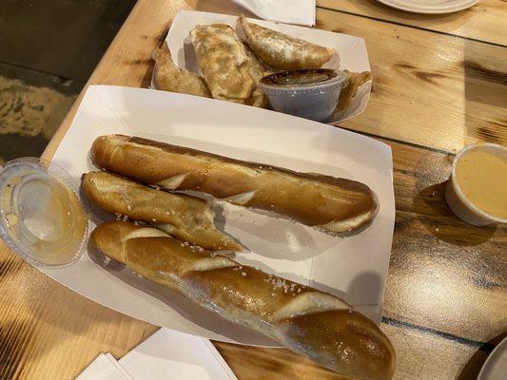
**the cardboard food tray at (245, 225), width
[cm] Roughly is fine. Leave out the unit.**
18

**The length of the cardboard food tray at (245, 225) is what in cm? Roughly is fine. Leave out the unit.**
26

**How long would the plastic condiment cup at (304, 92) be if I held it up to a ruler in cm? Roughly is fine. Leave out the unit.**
6

